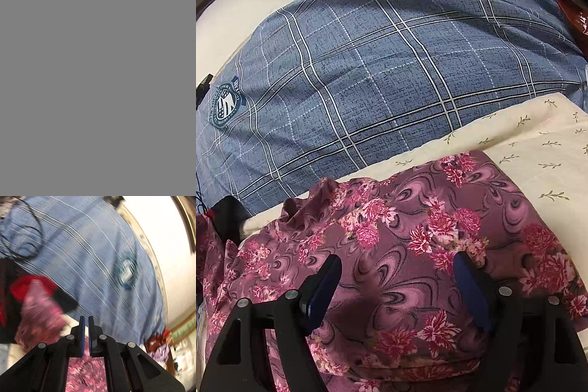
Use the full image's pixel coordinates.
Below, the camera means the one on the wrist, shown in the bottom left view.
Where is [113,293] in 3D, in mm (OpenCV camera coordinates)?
(57, -3, 338)

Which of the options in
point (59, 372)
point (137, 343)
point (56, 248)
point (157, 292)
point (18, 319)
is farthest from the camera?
point (137, 343)

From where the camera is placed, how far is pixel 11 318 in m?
0.125

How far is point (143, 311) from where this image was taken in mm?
457

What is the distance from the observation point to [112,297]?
1.129ft

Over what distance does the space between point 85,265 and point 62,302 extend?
12.4 cm

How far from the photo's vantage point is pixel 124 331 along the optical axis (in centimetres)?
48.1

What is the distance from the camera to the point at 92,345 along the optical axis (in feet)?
0.230

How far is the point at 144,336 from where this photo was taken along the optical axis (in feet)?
2.074

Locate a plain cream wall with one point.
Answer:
(173, 256)

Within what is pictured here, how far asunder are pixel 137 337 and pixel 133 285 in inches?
17.51

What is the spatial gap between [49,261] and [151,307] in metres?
0.544

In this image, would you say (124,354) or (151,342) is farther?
(151,342)

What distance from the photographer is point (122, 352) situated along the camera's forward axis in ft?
0.205

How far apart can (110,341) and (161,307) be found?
26.00 inches

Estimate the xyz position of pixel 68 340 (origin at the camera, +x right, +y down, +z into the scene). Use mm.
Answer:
(-23, 39, 67)

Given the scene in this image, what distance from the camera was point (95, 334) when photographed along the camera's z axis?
82mm
